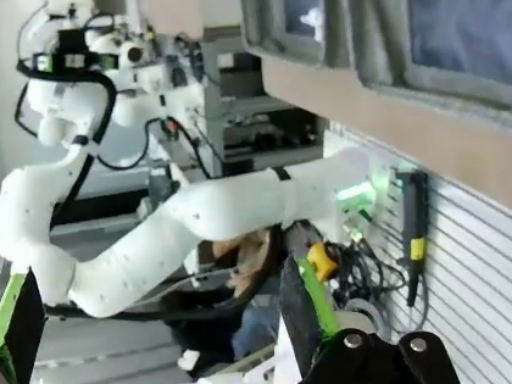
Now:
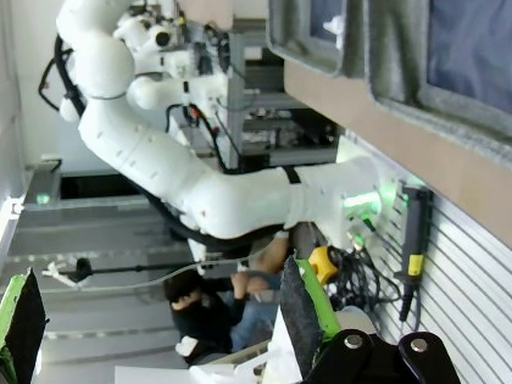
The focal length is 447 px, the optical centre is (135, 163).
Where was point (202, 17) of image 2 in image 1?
[172, 30]
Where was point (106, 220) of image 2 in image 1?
[94, 242]
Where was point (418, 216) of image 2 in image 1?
[415, 200]
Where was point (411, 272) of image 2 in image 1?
[414, 257]
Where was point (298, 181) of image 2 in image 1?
[288, 178]
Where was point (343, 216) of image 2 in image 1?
[338, 209]
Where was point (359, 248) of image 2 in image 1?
[357, 239]
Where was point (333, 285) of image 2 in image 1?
[334, 281]
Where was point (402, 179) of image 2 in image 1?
[394, 166]
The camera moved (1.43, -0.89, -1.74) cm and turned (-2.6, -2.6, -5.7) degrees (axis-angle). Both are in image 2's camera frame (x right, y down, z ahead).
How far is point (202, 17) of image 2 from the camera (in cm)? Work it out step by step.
Same point in image 1: (172, 30)
Lens distortion: too large to triangulate
Depth by eye ≈ 203.5 cm
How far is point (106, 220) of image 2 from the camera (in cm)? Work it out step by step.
Same point in image 1: (94, 242)
Lens distortion: small
With the camera's turn undone = (94, 242) rotated by (2.6, 2.6, 5.7) degrees = (108, 218)
Parallax in x = 108 − 106 = 2 px, too small to triangulate
Depth by eye ≈ 516.9 cm
